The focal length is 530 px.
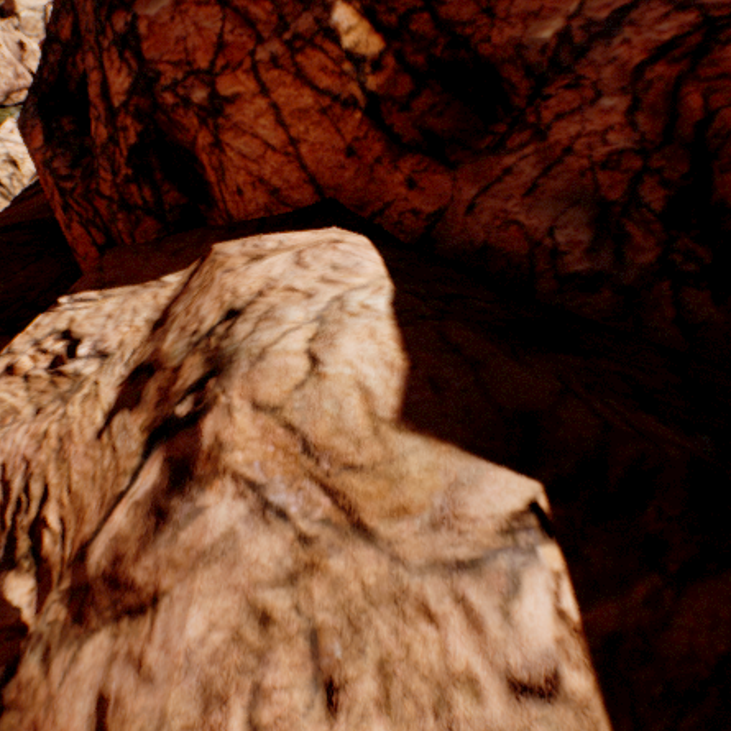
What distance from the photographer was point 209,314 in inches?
265

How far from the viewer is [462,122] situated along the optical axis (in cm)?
856

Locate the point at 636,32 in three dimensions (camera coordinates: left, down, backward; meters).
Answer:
(-3.66, -4.52, -6.84)

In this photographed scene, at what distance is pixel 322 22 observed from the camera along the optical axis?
7.62 m

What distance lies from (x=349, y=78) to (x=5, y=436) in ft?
22.9

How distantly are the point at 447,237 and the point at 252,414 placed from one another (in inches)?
183

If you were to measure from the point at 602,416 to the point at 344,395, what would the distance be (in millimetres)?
2367

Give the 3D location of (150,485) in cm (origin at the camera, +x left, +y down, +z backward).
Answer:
(215, 118, -532)

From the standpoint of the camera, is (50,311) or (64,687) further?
(50,311)

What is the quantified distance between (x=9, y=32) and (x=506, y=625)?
63783mm

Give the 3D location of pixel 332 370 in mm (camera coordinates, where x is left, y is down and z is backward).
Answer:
(337, 32, -5388)

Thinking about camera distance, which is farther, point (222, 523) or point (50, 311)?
point (50, 311)

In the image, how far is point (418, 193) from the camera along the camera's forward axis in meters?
8.37

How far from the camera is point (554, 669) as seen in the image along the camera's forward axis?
12.6 feet

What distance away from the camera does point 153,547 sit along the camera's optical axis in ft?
16.0

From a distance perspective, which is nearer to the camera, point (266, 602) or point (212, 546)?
point (266, 602)

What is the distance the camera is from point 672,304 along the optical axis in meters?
6.84

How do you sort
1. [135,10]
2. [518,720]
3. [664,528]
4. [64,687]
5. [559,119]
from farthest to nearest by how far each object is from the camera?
[135,10], [559,119], [64,687], [664,528], [518,720]

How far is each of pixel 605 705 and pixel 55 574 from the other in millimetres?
4973

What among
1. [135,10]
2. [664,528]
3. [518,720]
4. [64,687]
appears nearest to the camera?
[518,720]

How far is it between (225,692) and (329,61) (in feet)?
26.1

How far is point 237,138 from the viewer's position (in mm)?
8797

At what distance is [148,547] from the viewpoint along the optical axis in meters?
4.92
